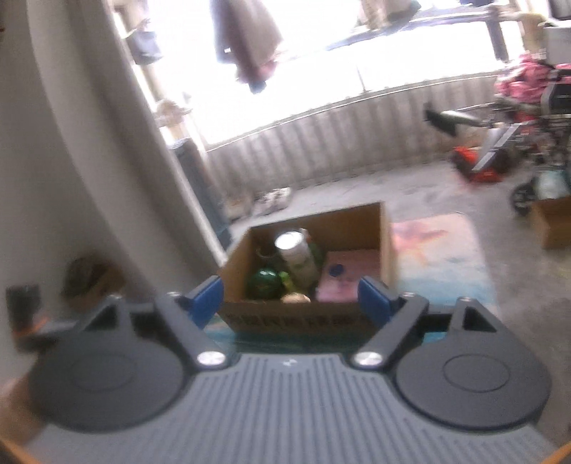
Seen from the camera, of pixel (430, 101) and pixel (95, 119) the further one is pixel (430, 101).
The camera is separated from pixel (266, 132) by 2.20 m.
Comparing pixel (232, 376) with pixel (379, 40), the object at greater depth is pixel (379, 40).
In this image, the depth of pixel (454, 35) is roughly 1.29 m.
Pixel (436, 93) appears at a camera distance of 1.61 m.
